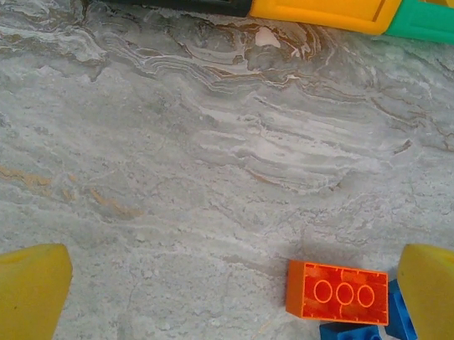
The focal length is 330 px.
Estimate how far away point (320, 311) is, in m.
0.197
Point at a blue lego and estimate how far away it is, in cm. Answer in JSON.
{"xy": [397, 323], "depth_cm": 21.8}
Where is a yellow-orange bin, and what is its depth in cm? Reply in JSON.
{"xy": [358, 1], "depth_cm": 24.5}
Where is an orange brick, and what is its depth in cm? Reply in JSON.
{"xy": [322, 291], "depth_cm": 20.3}
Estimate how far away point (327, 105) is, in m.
0.264
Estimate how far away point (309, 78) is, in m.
0.265
